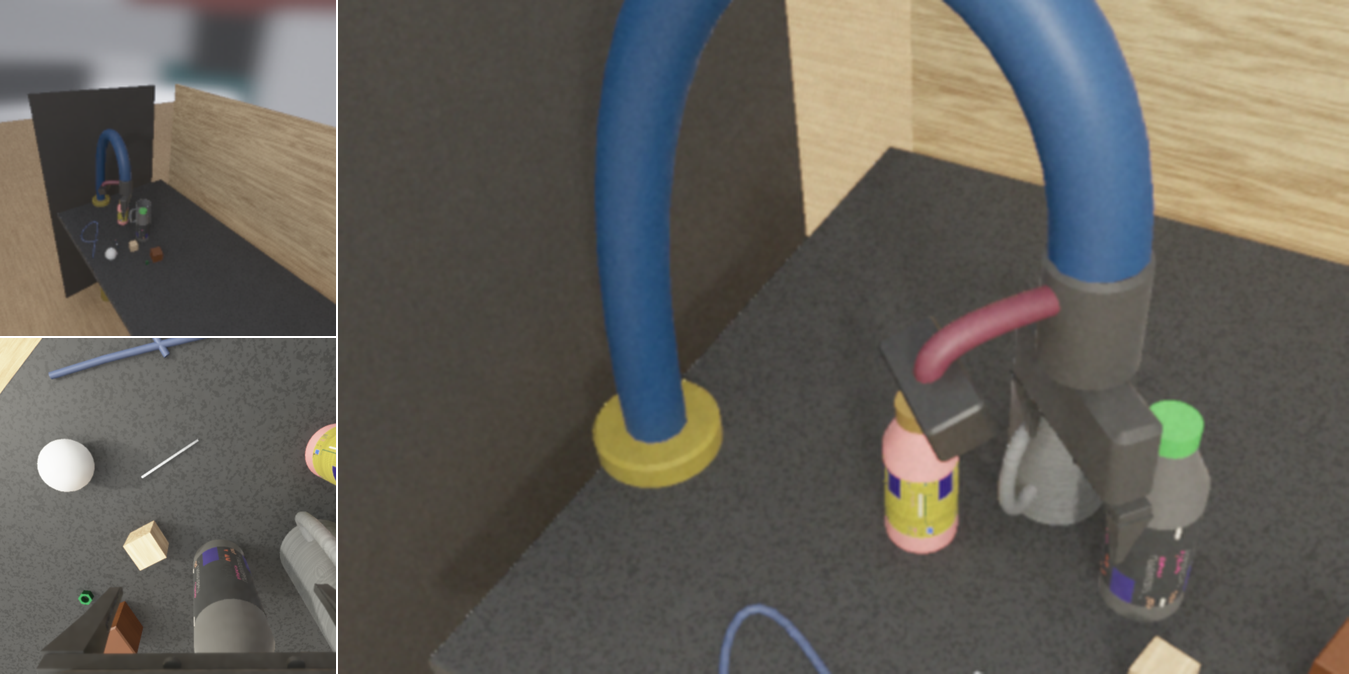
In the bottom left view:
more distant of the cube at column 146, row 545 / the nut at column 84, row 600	the nut
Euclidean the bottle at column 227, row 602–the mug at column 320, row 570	75 mm
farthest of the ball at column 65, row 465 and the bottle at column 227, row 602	the ball
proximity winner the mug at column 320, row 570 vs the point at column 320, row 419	the mug at column 320, row 570
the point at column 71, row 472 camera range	212 mm
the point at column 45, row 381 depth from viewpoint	230 mm
